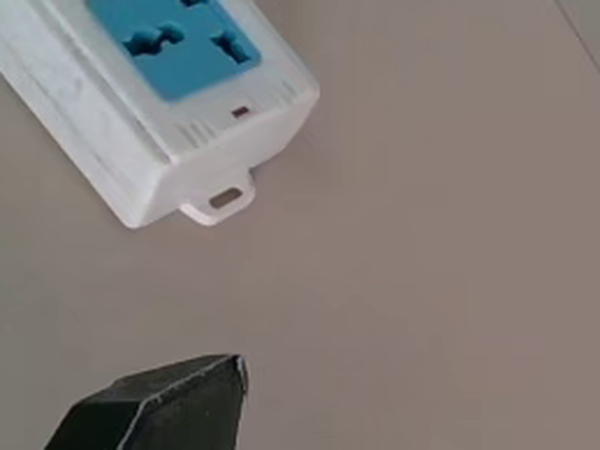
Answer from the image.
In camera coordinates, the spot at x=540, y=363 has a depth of 12.2 in.
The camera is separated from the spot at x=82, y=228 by 10.2 in.
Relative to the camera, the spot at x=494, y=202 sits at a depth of 13.3 in.
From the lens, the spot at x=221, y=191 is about 10.8 in away.
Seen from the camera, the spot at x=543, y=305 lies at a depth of 12.8 in.
